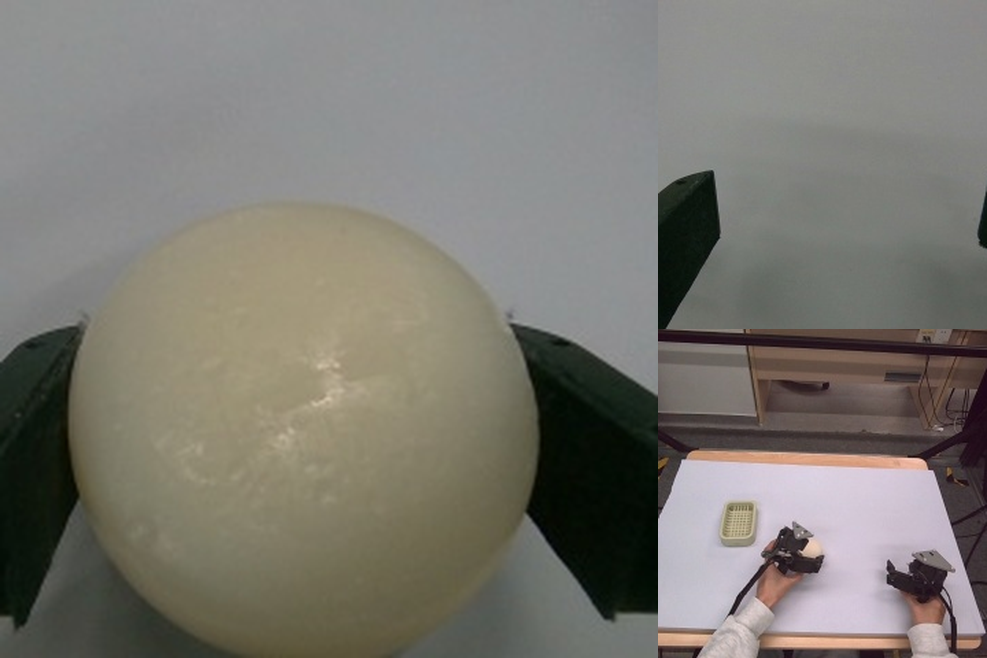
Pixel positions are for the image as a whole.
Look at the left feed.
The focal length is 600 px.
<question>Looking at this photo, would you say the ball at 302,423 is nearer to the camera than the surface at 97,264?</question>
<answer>yes</answer>
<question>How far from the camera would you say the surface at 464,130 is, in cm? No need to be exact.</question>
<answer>Its depth is about 16 centimetres.</answer>
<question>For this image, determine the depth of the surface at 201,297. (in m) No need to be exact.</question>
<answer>Roughly 0.08 metres from the viewpoint.</answer>
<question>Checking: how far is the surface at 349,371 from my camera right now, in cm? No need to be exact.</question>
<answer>Its depth is about 7 centimetres.</answer>
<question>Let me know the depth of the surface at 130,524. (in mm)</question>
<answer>Depth: 67 millimetres.</answer>
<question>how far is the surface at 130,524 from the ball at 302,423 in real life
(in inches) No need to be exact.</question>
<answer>Roughly 1 inch in a straight line.</answer>
